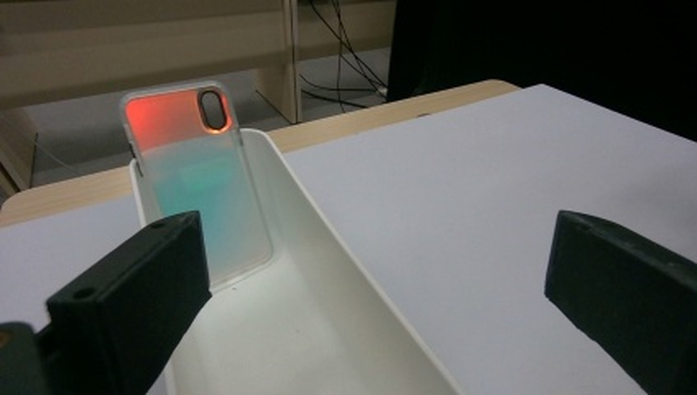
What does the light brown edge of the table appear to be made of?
Wood or wood laminate
How far is the spot at pixel x=81, y=120 from the spot at pixel x=487, y=224 in m? Answer in JSON.
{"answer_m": 2.210}
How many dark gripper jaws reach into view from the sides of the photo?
Two jaws
Straight-line distance, the phone case at x=198, y=180 to the bin at x=346, y=272 in m? Answer in JSON.
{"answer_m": 0.146}
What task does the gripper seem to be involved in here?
It seems to be putting a phone case into a white bin or taking it out.
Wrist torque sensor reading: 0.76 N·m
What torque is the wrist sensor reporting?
The wrist sensor is reporting a torque of 0.76 N·m.
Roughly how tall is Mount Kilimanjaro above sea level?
Mount Kilimanjaro is about 5,895 metres tall.
closer to camera: the spot at pixel x=81, y=120 or the bin at x=346, y=272? Answer in JSON.
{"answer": "bin at x=346, y=272"}
Along the viewing direction, how far away is the phone case at x=198, y=180 in m? Answer in JSON.
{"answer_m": 0.269}
